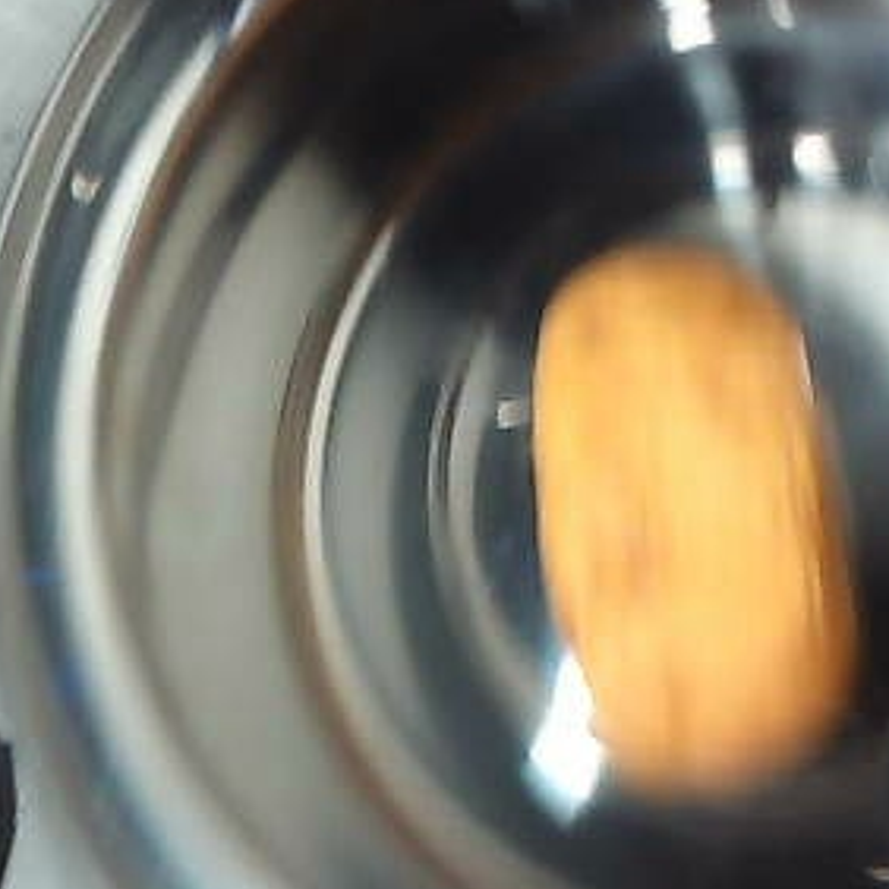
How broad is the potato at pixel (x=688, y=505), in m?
Probably around 0.050m.
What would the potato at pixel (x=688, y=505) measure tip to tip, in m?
Approximately 0.097m.
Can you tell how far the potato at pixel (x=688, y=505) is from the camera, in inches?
That's 9.2in.
